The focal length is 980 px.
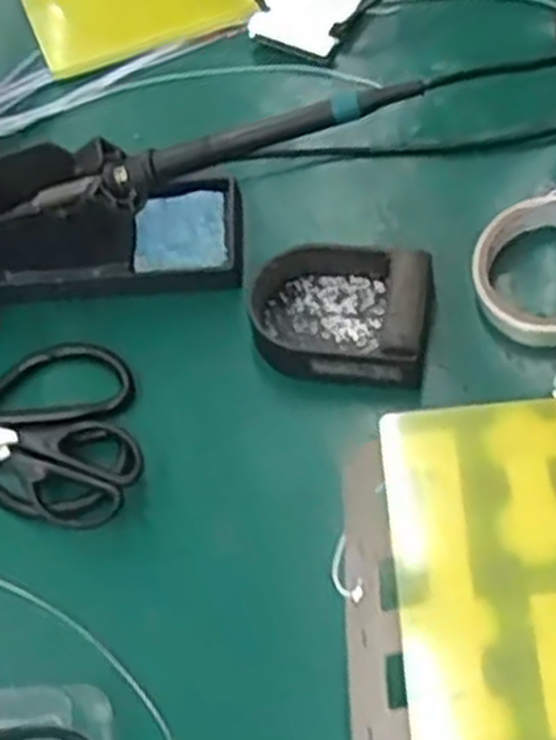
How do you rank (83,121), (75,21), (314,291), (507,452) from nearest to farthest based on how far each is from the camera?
(507,452), (314,291), (83,121), (75,21)

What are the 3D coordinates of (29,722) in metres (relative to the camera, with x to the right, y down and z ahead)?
(-0.111, 0.158, 0.441)

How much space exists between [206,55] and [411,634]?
488 millimetres

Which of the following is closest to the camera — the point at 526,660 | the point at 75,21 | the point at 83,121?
the point at 526,660

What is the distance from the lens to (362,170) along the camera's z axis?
2.067 feet

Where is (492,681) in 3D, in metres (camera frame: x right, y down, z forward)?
(0.072, 0.105, 0.323)

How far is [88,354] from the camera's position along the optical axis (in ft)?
1.90

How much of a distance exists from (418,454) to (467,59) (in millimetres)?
392

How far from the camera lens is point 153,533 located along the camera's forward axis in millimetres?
523

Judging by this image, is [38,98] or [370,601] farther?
[38,98]

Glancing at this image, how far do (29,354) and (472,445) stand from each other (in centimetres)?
30.5

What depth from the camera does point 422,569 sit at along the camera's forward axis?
1.133 feet

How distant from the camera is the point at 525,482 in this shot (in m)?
0.36

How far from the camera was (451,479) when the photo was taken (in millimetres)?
360

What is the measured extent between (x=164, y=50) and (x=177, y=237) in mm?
179

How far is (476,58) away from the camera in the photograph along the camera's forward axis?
0.67m

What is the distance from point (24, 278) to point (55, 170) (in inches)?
2.60

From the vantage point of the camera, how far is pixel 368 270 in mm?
573

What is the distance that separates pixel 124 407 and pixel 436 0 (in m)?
0.37

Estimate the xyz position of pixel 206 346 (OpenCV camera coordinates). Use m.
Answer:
(-0.042, -0.013, 0.582)

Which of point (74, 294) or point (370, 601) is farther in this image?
point (74, 294)

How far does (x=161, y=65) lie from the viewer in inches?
27.57

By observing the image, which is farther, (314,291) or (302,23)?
(302,23)
